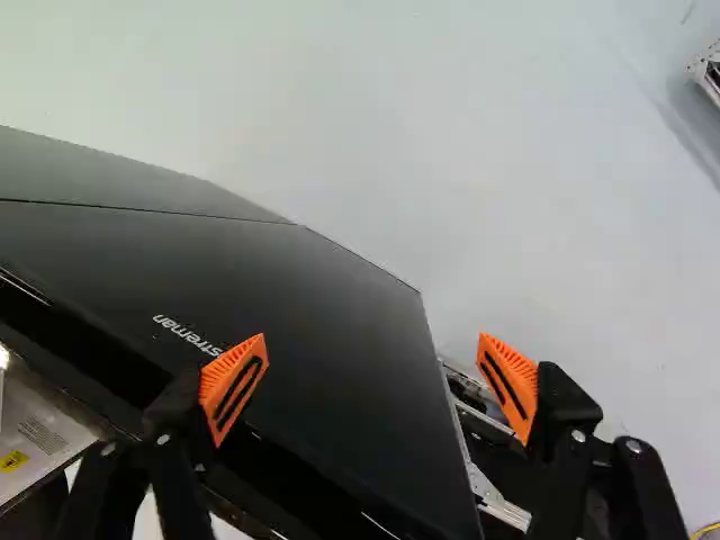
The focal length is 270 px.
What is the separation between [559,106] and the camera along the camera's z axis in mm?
788

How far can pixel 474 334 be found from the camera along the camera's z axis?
3.001 ft

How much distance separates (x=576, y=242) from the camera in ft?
2.762

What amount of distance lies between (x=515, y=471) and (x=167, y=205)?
0.773 metres

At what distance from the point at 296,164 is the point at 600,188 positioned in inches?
37.94

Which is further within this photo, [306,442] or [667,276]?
[667,276]

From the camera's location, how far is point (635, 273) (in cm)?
83.4

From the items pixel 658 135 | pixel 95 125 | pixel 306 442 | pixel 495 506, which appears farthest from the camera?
pixel 95 125

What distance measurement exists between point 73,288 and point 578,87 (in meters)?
1.166

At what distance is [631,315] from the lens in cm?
85.2

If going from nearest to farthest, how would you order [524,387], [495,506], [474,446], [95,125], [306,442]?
[524,387]
[306,442]
[495,506]
[474,446]
[95,125]

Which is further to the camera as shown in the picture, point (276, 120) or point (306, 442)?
point (276, 120)

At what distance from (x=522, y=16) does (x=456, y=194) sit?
532mm

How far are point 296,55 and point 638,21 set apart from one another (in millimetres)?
1022

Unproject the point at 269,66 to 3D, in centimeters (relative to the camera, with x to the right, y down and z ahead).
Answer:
(-33.0, -70.5, 87.1)

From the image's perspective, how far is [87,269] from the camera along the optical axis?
0.206m

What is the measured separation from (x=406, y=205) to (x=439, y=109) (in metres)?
0.302

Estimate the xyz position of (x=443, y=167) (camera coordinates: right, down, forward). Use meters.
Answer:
(0.234, -0.366, 0.854)

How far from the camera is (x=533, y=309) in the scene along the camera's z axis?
34.88 inches

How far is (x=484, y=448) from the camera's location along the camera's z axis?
538 mm

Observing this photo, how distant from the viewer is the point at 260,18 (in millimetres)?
850

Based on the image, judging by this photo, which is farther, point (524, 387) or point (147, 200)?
point (147, 200)

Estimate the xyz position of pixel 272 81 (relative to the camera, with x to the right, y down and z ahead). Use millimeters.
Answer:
(-320, -660, 877)
